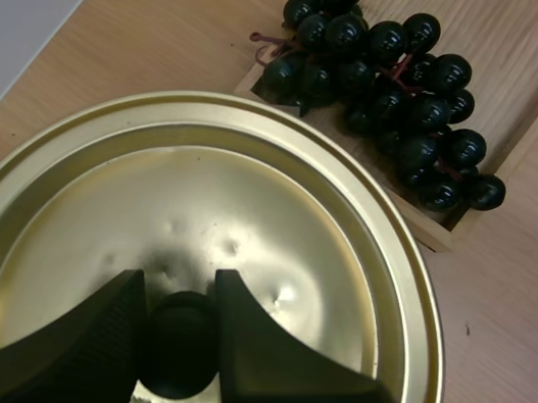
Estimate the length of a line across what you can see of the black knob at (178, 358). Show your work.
Real size ≈ 3.1 cm
Endpoints: (178, 292), (178, 399)
Apparent size = 399 - 292 = 107 px
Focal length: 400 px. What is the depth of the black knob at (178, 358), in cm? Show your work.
Depth = focal length · real size / apparent size = 400 · 3.1 / 107 = 11.6 cm
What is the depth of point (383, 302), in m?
0.14
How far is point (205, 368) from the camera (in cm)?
11.3
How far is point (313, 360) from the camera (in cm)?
6.9
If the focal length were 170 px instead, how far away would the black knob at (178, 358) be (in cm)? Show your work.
Depth = focal length · real size / apparent size = 170 · 3.1 / 107 = 4.9 cm
